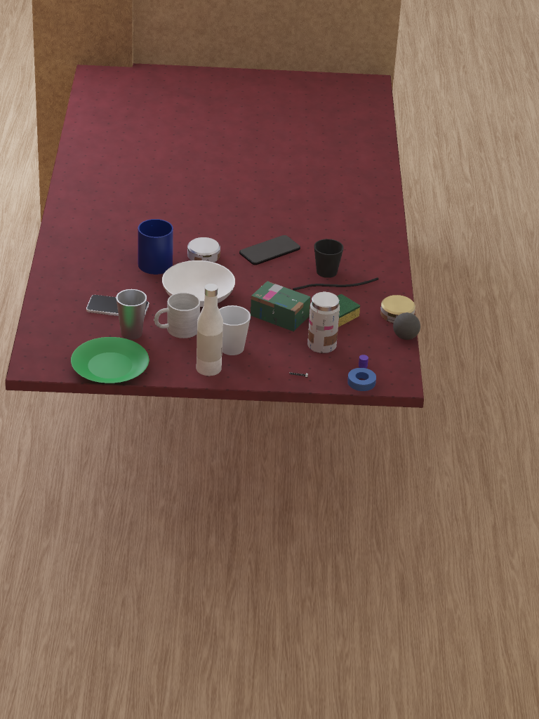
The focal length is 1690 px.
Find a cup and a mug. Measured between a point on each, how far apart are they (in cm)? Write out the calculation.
Cup: at (328, 257), depth ≈ 429.8 cm
Mug: at (181, 315), depth ≈ 406.4 cm
Offset in the image plane ≈ 39.2 cm
Depth offset = 429.8 − 406.4 = 23.4 cm
Distance = √(offset in the image plane² + depth offset²) = √(39.2² + 23.4²) = 45.7 cm
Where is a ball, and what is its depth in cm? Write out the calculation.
Position in the image: (406, 326)
Opposite edges: (393, 326), (420, 326)
Span in the image = 420 − 393 = 27 px
True span ≈ 6.5 cm
Depth = focal length × true span ÷ span in the image = 1690 × 6.5 ÷ 27 = 406.9 cm
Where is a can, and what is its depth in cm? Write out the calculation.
Position in the image: (396, 307)
Opposite edges: (380, 314), (412, 300)
Span in the image = √((412 − 380)² + (314 − 300)²) = 35 px
True span ≈ 8.8 cm
Depth = focal length × true span ÷ span in the image = 1690 × 8.8 ÷ 35 = 424.9 cm
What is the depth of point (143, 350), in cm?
402.3
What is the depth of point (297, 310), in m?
4.121
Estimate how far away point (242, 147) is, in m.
4.874
